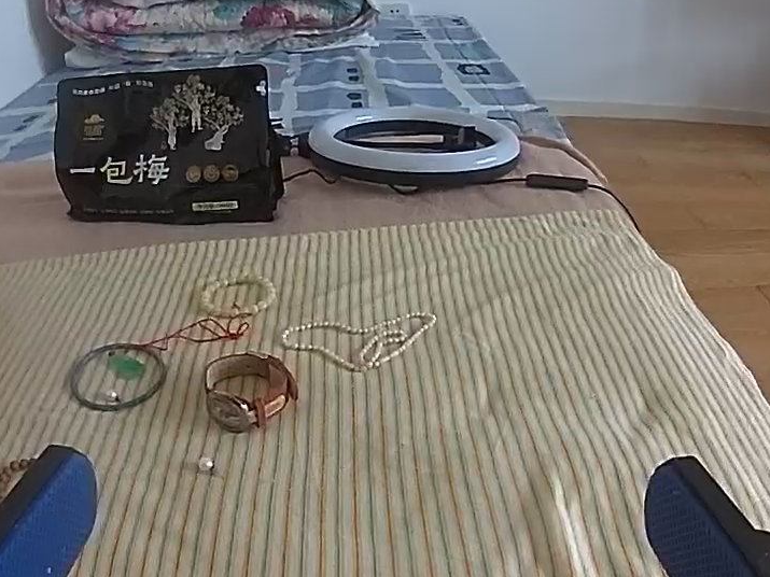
<question>Seen through the back of a slide of this image, which side holds the black snack bag at pixel [153, 145], left or right? Format: JSON</question>
<answer>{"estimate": "right"}</answer>
<question>Would the black snack bag at pixel [153, 145] be cut away before the middle if you cropped the photo bit by bit from its right side? Format: JSON</question>
<answer>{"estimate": "no"}</answer>
